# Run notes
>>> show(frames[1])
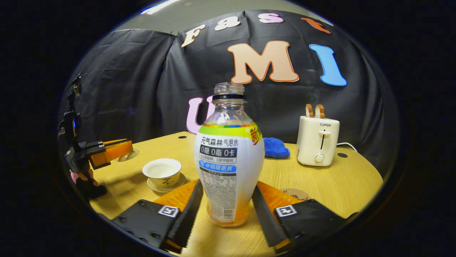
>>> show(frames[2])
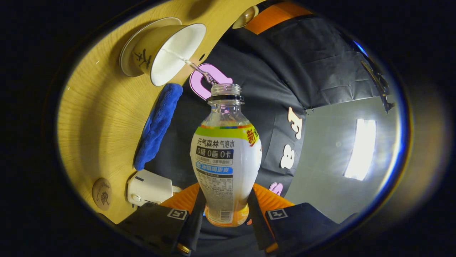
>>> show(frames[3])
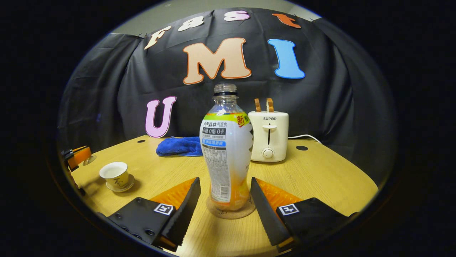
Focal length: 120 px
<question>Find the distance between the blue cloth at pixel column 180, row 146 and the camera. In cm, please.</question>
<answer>approx. 42.5 cm</answer>
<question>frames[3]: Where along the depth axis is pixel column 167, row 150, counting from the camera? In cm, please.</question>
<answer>approx. 40.0 cm</answer>
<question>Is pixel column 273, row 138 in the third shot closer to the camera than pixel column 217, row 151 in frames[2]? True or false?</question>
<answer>false</answer>
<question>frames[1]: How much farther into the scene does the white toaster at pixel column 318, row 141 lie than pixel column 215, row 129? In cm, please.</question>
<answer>approx. 18.4 cm</answer>
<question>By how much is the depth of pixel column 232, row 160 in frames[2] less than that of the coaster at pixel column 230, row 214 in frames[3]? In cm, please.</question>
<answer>6.6 cm</answer>
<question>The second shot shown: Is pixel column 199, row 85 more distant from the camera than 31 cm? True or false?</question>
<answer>true</answer>
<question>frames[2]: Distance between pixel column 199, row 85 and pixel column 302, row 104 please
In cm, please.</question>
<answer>approx. 122.7 cm</answer>
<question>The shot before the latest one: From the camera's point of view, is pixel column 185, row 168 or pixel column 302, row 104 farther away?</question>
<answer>pixel column 302, row 104</answer>
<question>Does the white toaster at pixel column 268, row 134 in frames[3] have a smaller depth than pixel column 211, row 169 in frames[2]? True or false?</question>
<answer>false</answer>
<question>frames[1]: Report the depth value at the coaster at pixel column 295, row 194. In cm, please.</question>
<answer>approx. 18.6 cm</answer>
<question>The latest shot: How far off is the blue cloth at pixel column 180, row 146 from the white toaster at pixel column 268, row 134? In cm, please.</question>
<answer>approx. 32.9 cm</answer>
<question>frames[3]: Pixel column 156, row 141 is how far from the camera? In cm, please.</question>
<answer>approx. 63.5 cm</answer>
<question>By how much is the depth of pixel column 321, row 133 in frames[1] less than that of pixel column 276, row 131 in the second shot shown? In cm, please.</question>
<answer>76.5 cm</answer>
